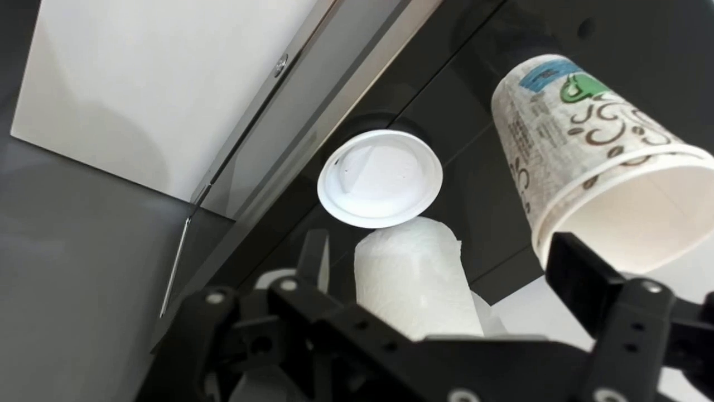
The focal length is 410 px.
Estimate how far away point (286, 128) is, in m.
0.398
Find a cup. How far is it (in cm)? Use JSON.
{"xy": [591, 133], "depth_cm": 19.5}
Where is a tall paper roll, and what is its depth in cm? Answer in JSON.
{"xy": [416, 274], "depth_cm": 32.4}
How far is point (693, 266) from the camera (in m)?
0.429
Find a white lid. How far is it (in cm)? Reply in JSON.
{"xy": [380, 178], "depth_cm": 32.0}
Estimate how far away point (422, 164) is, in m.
0.311
